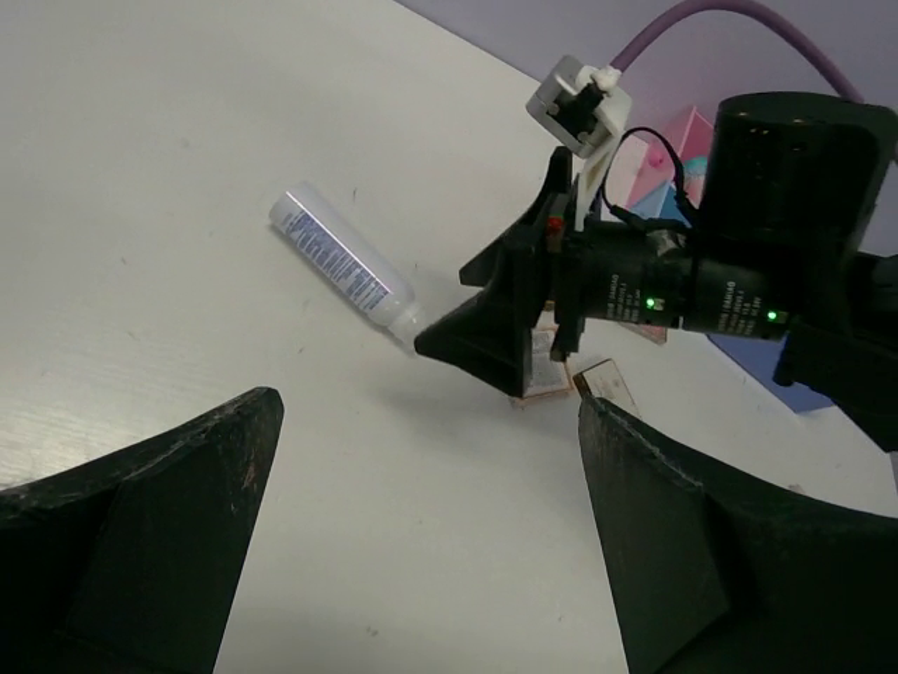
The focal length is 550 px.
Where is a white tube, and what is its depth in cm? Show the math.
Location: (357, 270)
Endpoints: (334, 284), (371, 246)
Size in pixels = sqrt((371 - 334)**2 + (284 - 246)**2) = 53 px
True size ~ 4.3 cm
Depth = focal length * true size / size in pixels = 550 * 4.3 / 53 = 44.6 cm
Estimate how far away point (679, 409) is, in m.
0.601
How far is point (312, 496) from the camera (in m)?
0.401
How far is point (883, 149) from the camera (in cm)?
22.2
